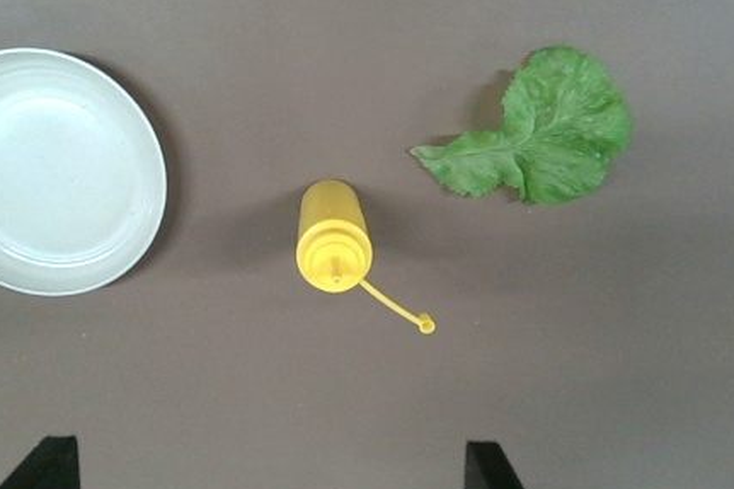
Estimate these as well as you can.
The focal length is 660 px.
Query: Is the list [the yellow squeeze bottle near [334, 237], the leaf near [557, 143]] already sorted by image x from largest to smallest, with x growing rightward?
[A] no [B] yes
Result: [A]
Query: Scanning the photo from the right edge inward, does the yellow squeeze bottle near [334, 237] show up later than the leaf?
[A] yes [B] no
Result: [A]
